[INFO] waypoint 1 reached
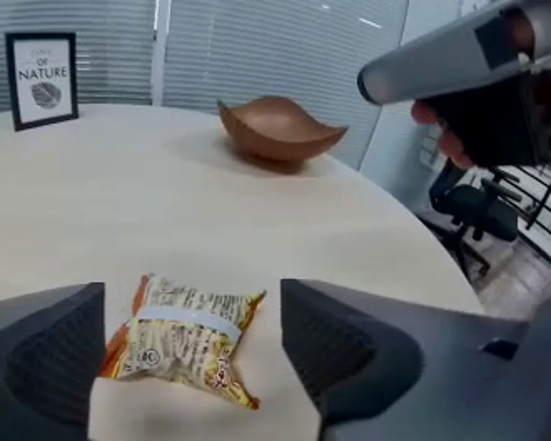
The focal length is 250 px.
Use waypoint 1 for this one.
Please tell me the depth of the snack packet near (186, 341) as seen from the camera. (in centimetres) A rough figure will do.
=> 13
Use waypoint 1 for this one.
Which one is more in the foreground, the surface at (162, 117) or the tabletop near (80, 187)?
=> tabletop near (80, 187)
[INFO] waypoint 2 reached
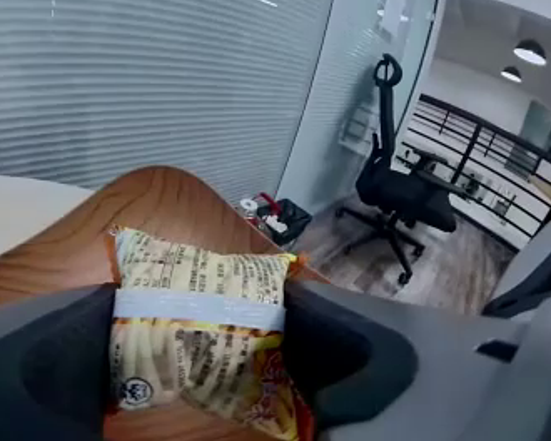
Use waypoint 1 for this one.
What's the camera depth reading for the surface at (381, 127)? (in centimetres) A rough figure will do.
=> 131
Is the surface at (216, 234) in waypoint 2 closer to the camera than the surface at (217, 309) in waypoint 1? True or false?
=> false
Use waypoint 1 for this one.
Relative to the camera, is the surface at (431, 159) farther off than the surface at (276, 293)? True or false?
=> true
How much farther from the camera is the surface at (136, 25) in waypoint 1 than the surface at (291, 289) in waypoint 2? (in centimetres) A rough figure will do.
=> 45
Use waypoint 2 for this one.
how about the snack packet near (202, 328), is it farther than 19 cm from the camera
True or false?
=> false
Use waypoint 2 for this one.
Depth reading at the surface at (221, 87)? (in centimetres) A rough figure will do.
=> 64
